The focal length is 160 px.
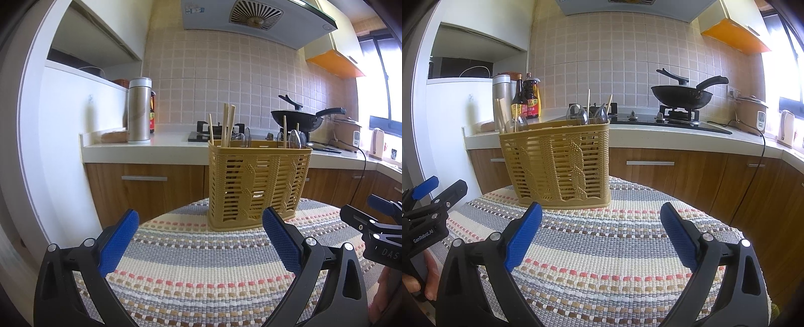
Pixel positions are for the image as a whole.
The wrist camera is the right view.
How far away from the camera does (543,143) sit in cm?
21.2

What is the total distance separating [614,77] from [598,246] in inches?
36.22

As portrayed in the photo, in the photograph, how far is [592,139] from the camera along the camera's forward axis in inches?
8.45

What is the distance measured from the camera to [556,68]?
32.91 inches

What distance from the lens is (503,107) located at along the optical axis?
0.633 ft

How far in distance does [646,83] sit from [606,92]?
258 millimetres

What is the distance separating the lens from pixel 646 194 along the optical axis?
292 mm

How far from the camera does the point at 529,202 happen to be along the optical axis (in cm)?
26.1

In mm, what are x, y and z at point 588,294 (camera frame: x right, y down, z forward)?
(-16, 141, 123)

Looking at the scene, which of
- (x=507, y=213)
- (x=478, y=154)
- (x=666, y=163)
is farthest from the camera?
(x=478, y=154)

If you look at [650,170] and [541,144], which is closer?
[541,144]

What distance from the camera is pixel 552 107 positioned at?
938 millimetres

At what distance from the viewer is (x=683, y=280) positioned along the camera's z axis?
0.409ft

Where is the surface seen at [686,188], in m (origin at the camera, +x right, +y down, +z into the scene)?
(0.282, 0.083, 0.458)

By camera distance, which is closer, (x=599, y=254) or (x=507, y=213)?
(x=599, y=254)

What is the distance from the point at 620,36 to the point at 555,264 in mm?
1104

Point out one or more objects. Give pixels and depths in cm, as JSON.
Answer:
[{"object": "basket", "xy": [557, 160], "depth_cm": 22.5}, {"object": "mat", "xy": [603, 252], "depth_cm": 18.0}, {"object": "wok", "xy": [682, 95], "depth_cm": 52.3}]

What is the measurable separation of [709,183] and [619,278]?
0.473 m
